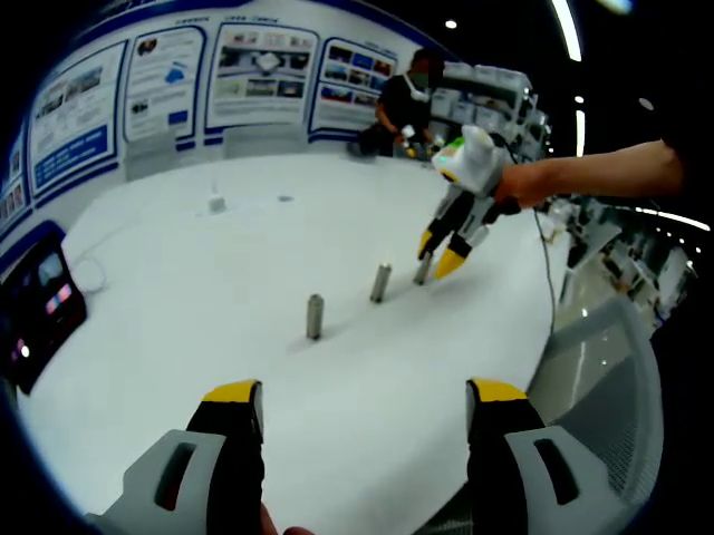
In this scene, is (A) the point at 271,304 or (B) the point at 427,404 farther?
(A) the point at 271,304

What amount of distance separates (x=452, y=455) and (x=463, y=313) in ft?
0.673

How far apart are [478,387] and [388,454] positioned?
123 mm

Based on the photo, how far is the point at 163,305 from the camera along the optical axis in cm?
22.1

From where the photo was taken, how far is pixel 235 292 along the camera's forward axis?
0.890ft

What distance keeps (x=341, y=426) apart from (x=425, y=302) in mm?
206

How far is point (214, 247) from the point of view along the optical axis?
0.335 m

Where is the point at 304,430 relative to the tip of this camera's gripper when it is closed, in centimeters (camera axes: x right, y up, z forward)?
(-5.1, -7.4, 4.8)

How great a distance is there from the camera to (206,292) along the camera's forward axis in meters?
0.259

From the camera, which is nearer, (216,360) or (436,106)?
(216,360)

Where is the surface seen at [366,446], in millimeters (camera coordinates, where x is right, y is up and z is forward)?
(5, -146, 161)

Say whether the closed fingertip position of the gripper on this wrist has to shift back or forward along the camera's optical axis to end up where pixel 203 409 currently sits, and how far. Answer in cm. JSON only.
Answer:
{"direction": "back", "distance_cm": 4.5}

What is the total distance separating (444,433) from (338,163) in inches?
40.73

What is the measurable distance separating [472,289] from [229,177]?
73.6cm

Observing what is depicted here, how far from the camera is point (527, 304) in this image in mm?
366

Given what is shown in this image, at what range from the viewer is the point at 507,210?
0.894 feet

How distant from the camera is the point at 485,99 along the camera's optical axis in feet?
8.350

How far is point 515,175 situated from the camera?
240mm

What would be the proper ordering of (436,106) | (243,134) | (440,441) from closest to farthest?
(440,441)
(243,134)
(436,106)

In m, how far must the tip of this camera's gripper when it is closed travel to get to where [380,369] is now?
0.121

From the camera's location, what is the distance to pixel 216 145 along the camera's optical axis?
1.546 metres

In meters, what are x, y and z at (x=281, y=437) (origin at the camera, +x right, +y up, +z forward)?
(-0.065, -0.136, 0.153)

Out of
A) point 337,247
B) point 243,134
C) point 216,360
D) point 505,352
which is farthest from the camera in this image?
point 243,134

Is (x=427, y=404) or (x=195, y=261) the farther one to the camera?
(x=195, y=261)

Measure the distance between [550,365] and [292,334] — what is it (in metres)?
0.388

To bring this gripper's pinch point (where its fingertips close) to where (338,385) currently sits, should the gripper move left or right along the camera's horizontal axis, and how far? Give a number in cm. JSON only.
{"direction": "left", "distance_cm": 2.4}

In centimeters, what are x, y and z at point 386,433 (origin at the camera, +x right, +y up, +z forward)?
(2.3, -14.1, 17.3)
